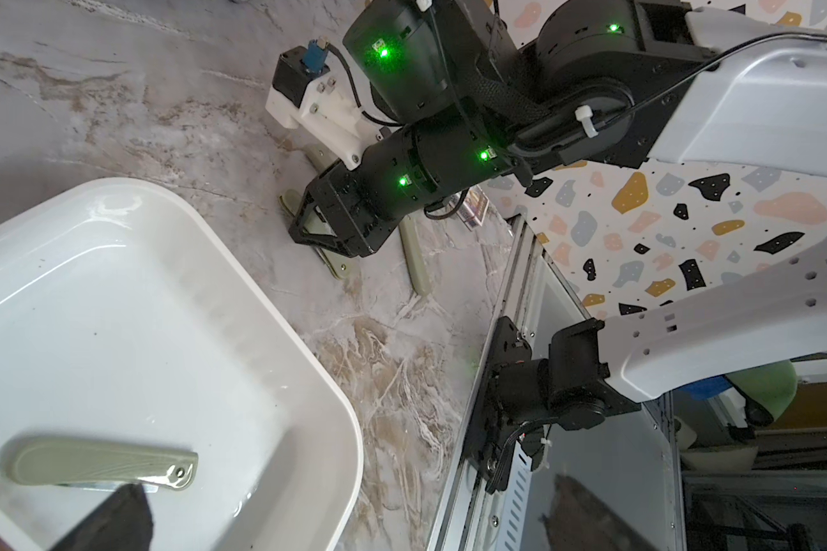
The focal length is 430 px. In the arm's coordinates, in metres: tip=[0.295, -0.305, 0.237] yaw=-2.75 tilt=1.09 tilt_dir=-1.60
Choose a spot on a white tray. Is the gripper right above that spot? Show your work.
White tray: pixel (94, 324)
Spot straight below the gripper: (112, 498)
Gap right in the picture ~ -0.033 m
Gap up in the picture ~ 0.091 m
Picture right, in the arm's axes = (cos(yaw), sin(yaw)) = (cos(-2.75), sin(-2.75)) = (-0.924, -0.382)
Picture up, in the arm's axes = (-sin(yaw), cos(yaw)) = (0.382, -0.924)
Move = gap right * picture right + gap up * picture up = -0.033 * (-0.924, -0.382) + 0.091 * (0.382, -0.924) = (0.065, -0.071) m
Goal = tip + move = (0.295, -0.305) + (0.065, -0.071) = (0.360, -0.376) m
Length of the move = sqrt(0.065**2 + (-0.071)**2) = 0.096 m
Lined up (within 0.02 m)? 0.096 >= 0.02, so no
